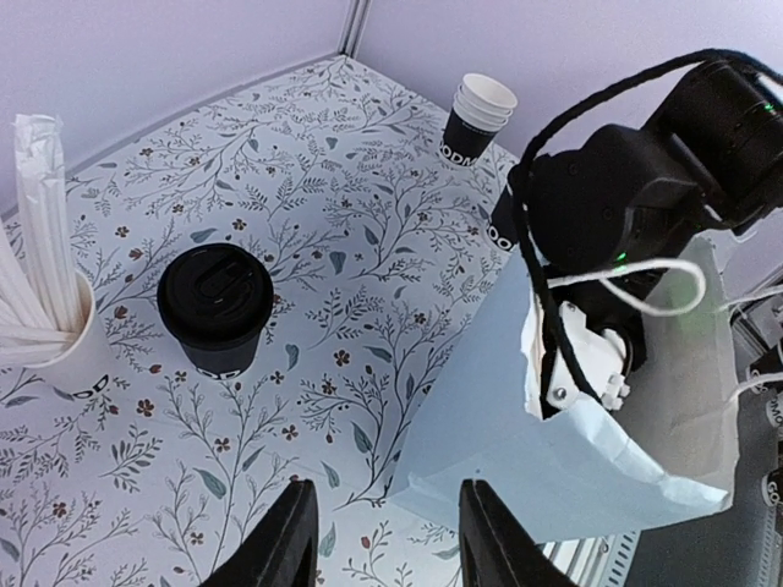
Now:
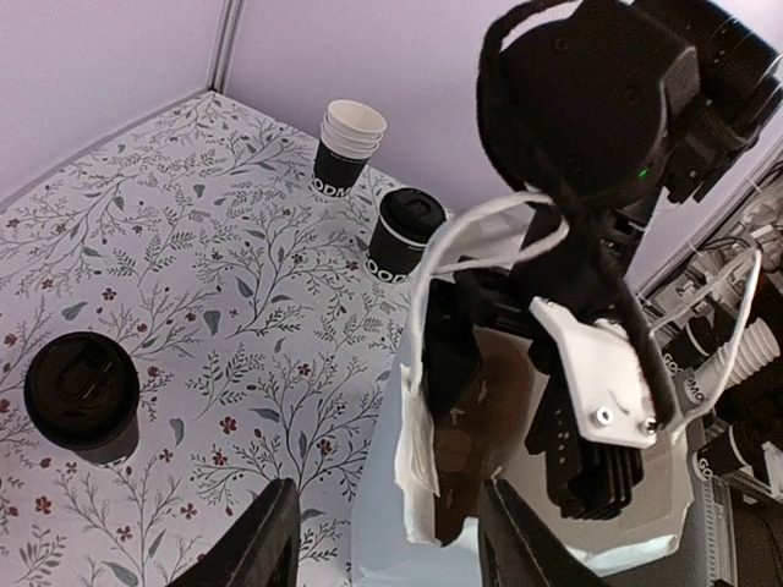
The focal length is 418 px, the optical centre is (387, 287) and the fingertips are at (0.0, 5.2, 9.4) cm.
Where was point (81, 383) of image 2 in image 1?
[218, 288]
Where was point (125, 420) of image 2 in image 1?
[254, 329]
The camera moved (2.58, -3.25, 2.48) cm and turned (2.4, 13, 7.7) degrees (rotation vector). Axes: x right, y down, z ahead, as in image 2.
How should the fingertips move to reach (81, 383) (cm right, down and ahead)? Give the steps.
Match in image 1: (218, 288)
Lens distortion: too large to triangulate
Depth ≈ 22.3 cm
Right of the camera ≈ -20.5 cm
Down from the camera ≈ 6.4 cm
From the fingertips = (right, down, depth) - fingertips = (-20.5, 6.4, 22.3) - (0.0, 5.2, 9.4) = (-20.5, 1.2, 12.9) cm
Would the fingertips close on that exact spot? no
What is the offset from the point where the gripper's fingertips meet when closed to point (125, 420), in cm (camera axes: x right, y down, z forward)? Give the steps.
Match in image 1: (254, 329)
Lens distortion: too large to triangulate
Depth ≈ 23.1 cm
Right of the camera ≈ -17.5 cm
Down from the camera ≈ 8.8 cm
From the fingertips = (right, down, depth) - fingertips = (-17.5, 8.8, 23.1) - (0.0, 5.2, 9.4) = (-17.5, 3.6, 13.7) cm
Would the fingertips close on that exact spot? no
